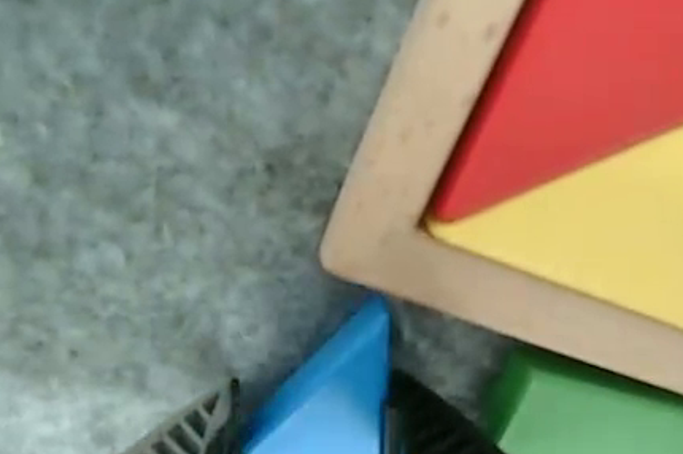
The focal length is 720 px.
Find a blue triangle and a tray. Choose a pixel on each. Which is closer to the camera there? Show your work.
Blue triangle: at (332, 429), depth ≈ 11.3 cm
Tray: at (412, 110), depth ≈ 9.0 cm
Comparison: 9.0 < 11.3
Answer: tray
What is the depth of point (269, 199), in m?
0.10
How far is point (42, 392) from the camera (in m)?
0.12
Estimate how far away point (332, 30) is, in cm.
9.5
